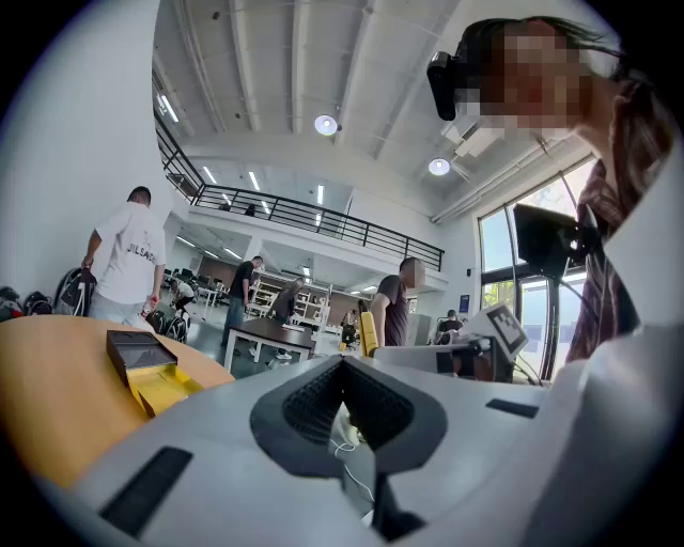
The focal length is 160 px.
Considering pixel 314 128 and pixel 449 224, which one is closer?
pixel 314 128

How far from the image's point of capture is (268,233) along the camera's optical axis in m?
3.784

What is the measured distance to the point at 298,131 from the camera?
4095 mm

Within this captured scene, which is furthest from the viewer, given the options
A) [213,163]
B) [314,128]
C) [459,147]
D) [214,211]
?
[213,163]

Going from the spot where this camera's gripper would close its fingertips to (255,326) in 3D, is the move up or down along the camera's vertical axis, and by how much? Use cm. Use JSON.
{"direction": "down", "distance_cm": 57.3}

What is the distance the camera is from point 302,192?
6049 mm

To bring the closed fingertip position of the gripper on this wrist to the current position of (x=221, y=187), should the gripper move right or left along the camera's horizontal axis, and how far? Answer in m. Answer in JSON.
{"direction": "left", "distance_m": 3.732}

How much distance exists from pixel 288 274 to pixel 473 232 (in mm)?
7166

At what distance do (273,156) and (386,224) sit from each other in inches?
171.01

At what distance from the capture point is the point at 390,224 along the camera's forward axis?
16.505ft

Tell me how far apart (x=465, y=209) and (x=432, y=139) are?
2.382m

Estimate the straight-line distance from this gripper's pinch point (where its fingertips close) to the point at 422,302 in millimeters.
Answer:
6368

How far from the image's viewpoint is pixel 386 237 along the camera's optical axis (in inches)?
191.16

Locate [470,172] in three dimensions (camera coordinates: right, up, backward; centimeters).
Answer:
(398.0, 315.4, -365.8)

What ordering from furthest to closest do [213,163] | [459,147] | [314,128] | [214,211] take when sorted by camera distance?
1. [213,163]
2. [314,128]
3. [214,211]
4. [459,147]

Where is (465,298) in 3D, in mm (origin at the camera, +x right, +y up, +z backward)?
(3595, -688, -3970)

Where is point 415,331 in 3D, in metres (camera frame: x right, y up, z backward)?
(2.430, -1.871, -4.863)

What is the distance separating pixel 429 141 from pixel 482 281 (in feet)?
14.314

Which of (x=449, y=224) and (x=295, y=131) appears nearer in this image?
(x=295, y=131)

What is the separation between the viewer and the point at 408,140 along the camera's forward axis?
12.285 feet

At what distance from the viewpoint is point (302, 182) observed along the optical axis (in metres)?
5.472

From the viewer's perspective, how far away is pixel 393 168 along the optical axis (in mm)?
4829

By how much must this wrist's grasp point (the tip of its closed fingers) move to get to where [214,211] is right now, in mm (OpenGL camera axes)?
(-3449, 1794, -3435)

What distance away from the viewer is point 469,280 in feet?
12.917

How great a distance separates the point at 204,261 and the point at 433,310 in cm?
1039.8

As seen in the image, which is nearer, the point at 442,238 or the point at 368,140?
the point at 368,140

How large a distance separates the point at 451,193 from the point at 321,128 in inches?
181.50
